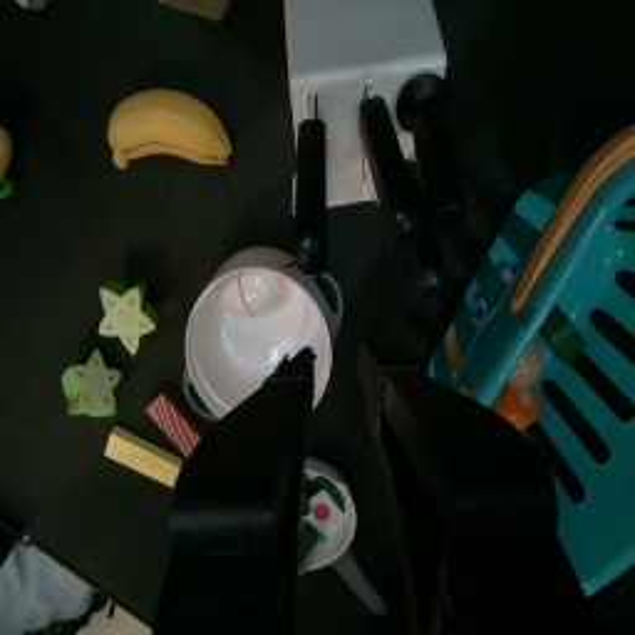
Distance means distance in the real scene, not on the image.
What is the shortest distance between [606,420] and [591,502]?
0.051 m

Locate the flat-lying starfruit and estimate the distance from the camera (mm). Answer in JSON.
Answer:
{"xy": [95, 385], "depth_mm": 353}

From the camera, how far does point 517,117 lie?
276 mm

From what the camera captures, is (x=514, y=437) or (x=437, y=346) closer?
(x=514, y=437)

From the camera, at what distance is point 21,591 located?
48.8 centimetres

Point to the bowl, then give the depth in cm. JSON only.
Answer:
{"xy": [251, 336], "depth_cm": 33.2}

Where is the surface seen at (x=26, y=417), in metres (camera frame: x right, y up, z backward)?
(-0.284, -0.073, -0.376)

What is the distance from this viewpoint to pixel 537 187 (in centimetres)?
29.1

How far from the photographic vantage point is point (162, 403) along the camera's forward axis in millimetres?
365

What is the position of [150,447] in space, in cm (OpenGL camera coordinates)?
(-16.8, -9.7, -38.9)

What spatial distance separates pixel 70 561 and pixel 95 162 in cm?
36.7

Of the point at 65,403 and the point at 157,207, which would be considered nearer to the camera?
the point at 157,207

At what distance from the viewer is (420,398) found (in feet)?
0.323

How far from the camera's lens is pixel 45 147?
0.938ft

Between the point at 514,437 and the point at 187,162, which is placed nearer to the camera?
the point at 514,437

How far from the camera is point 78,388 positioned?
0.354m

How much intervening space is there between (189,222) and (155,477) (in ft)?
0.697

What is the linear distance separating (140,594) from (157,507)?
0.124m

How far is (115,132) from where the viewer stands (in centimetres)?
26.5
